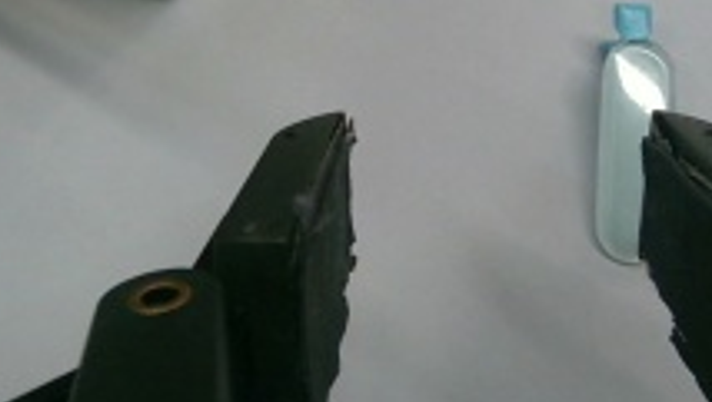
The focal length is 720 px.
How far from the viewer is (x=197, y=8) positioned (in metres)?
0.169

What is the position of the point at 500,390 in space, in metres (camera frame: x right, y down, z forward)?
(0.027, 0.034, 0.132)

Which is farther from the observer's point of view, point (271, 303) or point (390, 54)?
point (390, 54)

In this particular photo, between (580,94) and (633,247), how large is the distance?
36mm

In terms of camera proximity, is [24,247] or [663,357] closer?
[663,357]

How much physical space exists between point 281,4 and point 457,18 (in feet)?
0.135

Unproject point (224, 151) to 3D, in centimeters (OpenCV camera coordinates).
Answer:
(-2.7, -1.1, 15.5)

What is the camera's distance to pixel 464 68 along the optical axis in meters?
0.157

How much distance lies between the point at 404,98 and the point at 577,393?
0.227 feet

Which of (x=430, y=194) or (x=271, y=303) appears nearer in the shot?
(x=271, y=303)

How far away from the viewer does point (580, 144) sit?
0.484 ft

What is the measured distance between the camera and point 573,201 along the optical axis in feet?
0.470

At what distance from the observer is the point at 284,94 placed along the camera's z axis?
0.159 meters

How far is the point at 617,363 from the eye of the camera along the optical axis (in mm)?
132

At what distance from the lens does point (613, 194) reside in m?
0.139

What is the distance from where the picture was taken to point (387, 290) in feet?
0.463

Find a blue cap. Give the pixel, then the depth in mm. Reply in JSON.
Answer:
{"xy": [633, 21], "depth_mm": 142}

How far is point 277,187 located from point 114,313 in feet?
0.073
